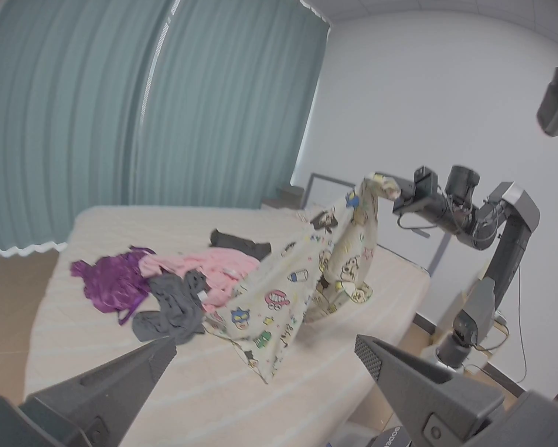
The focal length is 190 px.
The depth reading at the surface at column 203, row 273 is 1.7 feet.
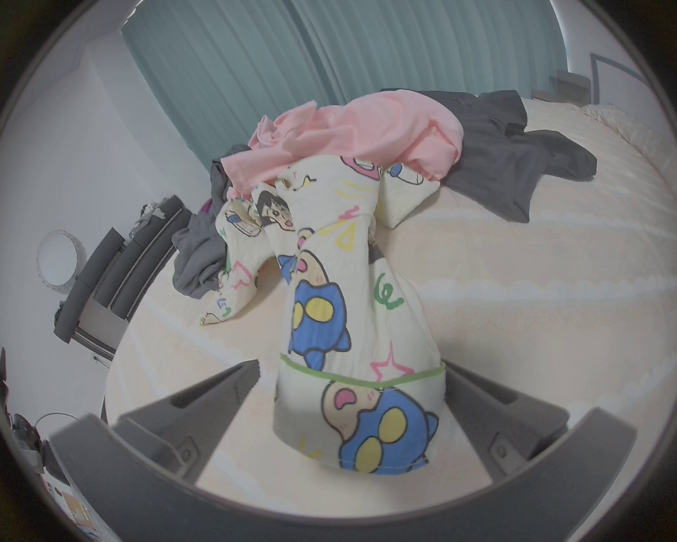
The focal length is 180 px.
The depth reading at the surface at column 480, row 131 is 0.5 feet.
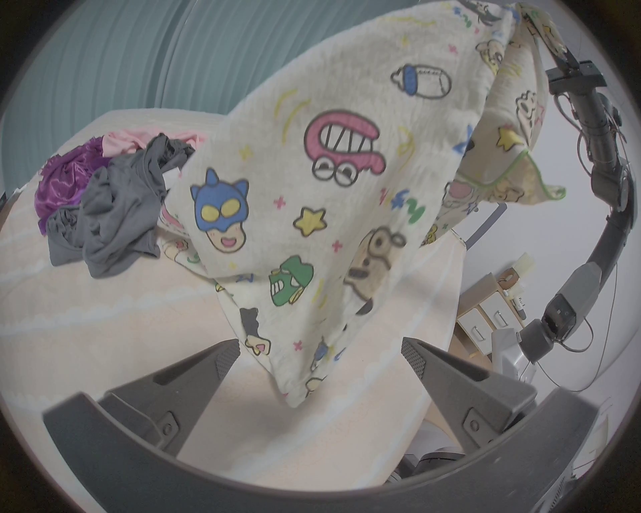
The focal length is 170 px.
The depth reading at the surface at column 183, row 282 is 0.4 feet.
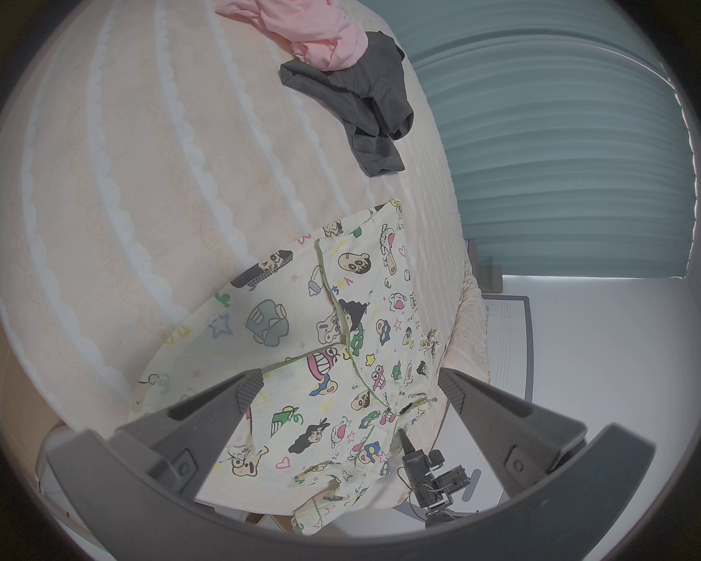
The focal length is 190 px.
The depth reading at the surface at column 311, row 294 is 0.7 feet.
